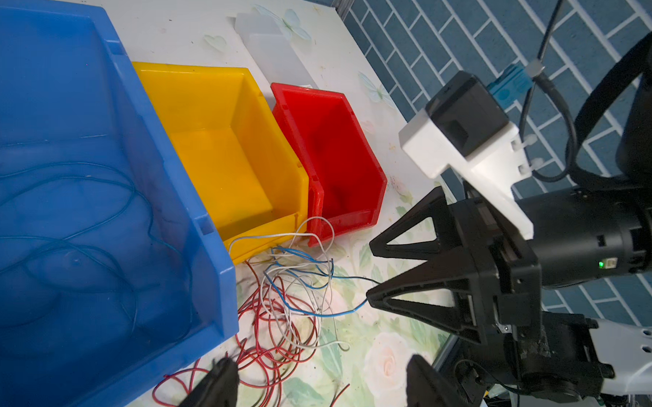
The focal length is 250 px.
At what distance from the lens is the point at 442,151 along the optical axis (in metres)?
0.13

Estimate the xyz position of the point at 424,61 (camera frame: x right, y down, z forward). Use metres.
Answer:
(0.226, -0.303, 0.593)

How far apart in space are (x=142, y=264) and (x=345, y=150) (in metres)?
0.27

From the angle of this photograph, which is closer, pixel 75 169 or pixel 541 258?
pixel 541 258

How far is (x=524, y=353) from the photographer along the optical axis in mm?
299

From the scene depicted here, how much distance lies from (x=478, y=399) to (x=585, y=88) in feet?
1.92

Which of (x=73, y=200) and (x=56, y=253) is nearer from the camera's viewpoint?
(x=56, y=253)

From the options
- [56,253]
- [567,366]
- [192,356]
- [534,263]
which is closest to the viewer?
[534,263]

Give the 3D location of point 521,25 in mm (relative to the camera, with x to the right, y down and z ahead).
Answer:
(346, -294, 465)

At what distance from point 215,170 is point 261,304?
0.503 ft

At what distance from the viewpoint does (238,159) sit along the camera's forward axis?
0.31 m

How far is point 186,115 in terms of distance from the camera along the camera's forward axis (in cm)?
26.9

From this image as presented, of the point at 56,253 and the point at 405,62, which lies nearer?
the point at 56,253

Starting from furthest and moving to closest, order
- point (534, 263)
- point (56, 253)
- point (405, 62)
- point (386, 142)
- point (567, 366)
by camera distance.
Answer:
1. point (405, 62)
2. point (386, 142)
3. point (567, 366)
4. point (56, 253)
5. point (534, 263)

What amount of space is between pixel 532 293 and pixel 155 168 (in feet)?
0.81

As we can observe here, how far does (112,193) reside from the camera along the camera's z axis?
0.743 feet

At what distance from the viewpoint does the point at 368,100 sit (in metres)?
0.56

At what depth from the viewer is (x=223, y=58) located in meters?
0.38

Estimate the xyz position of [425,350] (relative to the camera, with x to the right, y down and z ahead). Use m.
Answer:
(0.034, 0.048, 0.082)

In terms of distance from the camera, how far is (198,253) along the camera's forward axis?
0.16 metres

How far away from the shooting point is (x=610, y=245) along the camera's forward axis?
0.14m

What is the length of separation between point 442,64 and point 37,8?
24.51 inches

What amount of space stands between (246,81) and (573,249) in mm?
302
